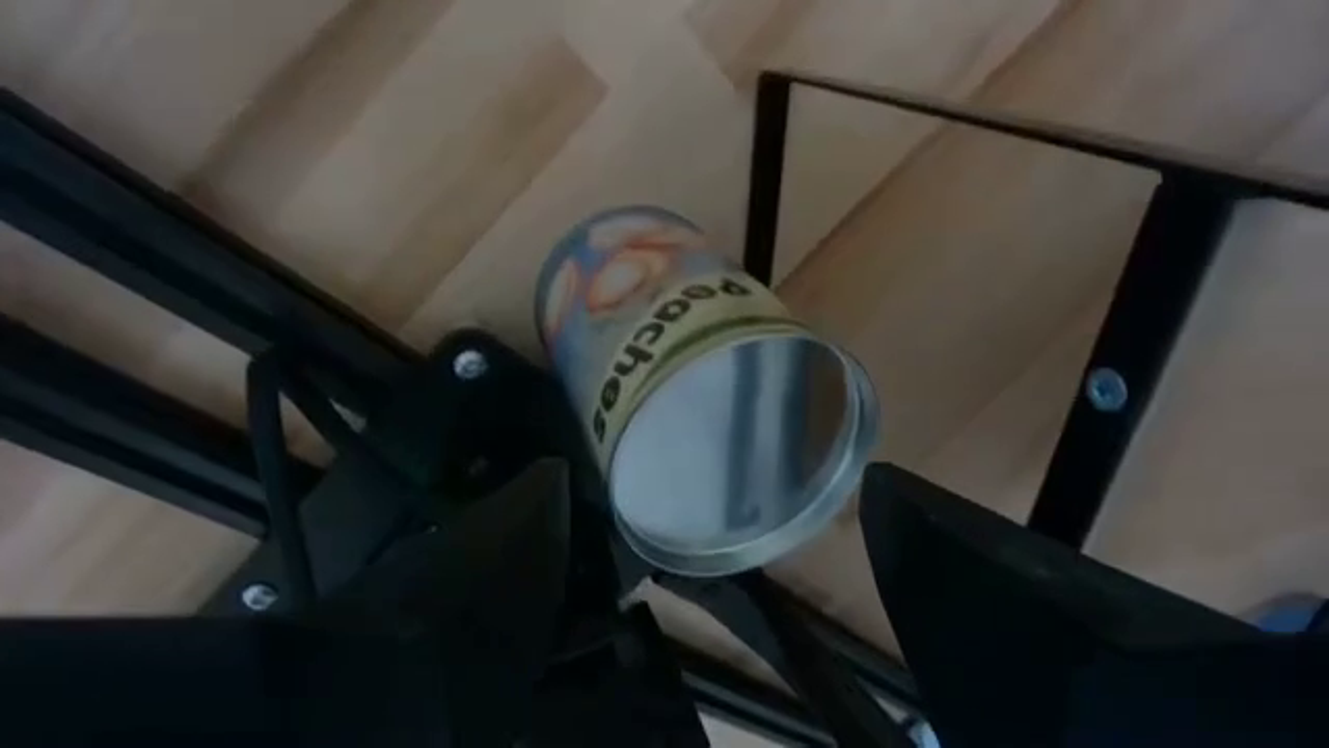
Judging by the image, how wide do you think the can is? No need to be exact.
=> 6 centimeters
I need the length of the can. No need to be exact.
=> 12 centimeters
